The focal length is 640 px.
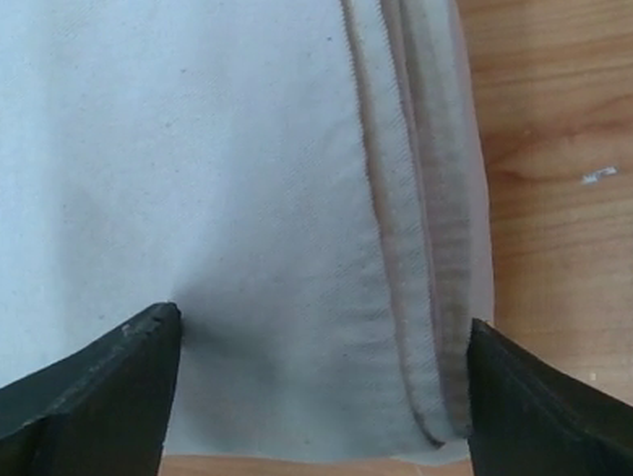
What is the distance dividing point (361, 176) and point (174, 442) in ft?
0.264

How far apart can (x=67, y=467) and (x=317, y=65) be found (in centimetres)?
8.8

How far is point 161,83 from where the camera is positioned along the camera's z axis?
0.491ft

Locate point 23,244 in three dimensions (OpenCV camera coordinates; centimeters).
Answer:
(-7.8, 0.2, 16.8)

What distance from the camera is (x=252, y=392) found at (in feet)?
0.463

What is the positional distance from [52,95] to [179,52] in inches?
1.62

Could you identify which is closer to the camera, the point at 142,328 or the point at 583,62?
the point at 142,328

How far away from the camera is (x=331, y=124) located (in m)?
0.130

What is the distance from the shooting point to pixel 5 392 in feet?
0.304

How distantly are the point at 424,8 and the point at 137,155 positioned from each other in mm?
74

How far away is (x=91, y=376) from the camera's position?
10.0cm

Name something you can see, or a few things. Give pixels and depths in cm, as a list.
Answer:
- wrap [117,98]: 15.4 cm

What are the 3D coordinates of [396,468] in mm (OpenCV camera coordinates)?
(25, 72, 198)

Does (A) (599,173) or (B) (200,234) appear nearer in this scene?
(B) (200,234)

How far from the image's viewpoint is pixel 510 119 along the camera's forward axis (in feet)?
0.584

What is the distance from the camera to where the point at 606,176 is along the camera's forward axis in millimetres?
172

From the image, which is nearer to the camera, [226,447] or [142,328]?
[142,328]

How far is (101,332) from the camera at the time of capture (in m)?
0.158
